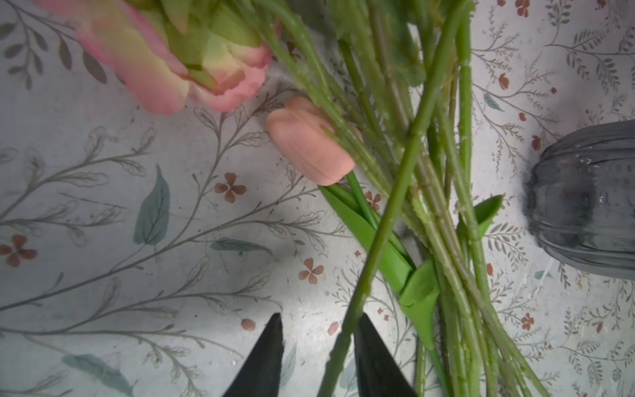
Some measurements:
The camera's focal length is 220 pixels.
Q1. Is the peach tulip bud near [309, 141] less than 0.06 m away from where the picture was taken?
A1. Nope

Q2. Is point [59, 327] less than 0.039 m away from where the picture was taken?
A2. Nope

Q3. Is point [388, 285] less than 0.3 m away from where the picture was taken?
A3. Yep

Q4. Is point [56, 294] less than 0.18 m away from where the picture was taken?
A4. Yep

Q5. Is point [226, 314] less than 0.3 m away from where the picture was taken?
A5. Yep

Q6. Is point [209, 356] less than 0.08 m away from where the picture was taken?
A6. Nope

